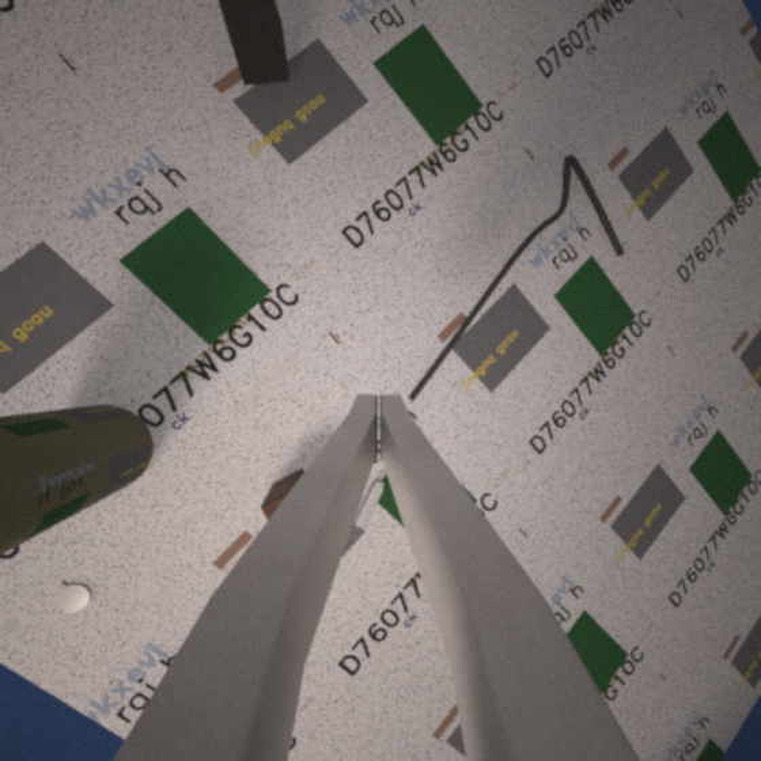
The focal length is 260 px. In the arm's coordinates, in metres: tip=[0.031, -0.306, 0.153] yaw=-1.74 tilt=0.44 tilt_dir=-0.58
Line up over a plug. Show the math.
Plug: at (367, 508)
Spot straight below the gripper: (355, 397)
Error right in the image ~ 0.009 m
Error up in the image ~ -0.096 m
Image right, in the arm's axes = (cos(yaw), sin(yaw)) = (cos(-1.74), sin(-1.74)) = (-0.168, -0.986)
Image up, in the arm's axes = (-sin(yaw), cos(yaw)) = (0.986, -0.168)
Move = error right * image right + error up * image up = 0.009 * (-0.168, -0.986) + (-0.096) * (0.986, -0.168) = (-0.096, 0.007) m
Target = tip + move = (0.031, -0.306) + (-0.096, 0.007) = (-0.065, -0.299) m
Length of the move = sqrt((-0.096)**2 + 0.007**2) = 0.096 m
Lined up to begin with (within 0.02 m)? 0.096 >= 0.02, so no
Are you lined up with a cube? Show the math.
Cube: at (256, 40)
Spot straight below the gripper: (355, 397)
Error right in the image ~ -0.076 m
Error up in the image ~ 0.262 m
Image right, in the arm's axes = (cos(yaw), sin(yaw)) = (cos(-1.74), sin(-1.74)) = (-0.168, -0.986)
Image up, in the arm's axes = (-sin(yaw), cos(yaw)) = (0.986, -0.168)
Move = error right * image right + error up * image up = -0.076 * (-0.168, -0.986) + 0.262 * (0.986, -0.168) = (0.271, 0.031) m
Target = tip + move = (0.031, -0.306) + (0.271, 0.031) = (0.302, -0.275) m
Length of the move = sqrt(0.271**2 + 0.031**2) = 0.273 m
Lined up (within 0.02 m)? 0.273 >= 0.02, so no
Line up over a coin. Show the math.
Coin: at (74, 597)
Spot straight below the gripper: (355, 397)
Error right in the image ~ -0.209 m
Error up in the image ~ -0.146 m
Image right, in the arm's axes = (cos(yaw), sin(yaw)) = (cos(-1.74), sin(-1.74)) = (-0.168, -0.986)
Image up, in the arm's axes = (-sin(yaw), cos(yaw)) = (0.986, -0.168)
Move = error right * image right + error up * image up = -0.209 * (-0.168, -0.986) + (-0.146) * (0.986, -0.168) = (-0.109, 0.231) m
Target = tip + move = (0.031, -0.306) + (-0.109, 0.231) = (-0.078, -0.075) m
Length of the move = sqrt((-0.109)**2 + 0.231**2) = 0.255 m
Lined up to begin with (within 0.02 m)? 0.255 >= 0.02, so no
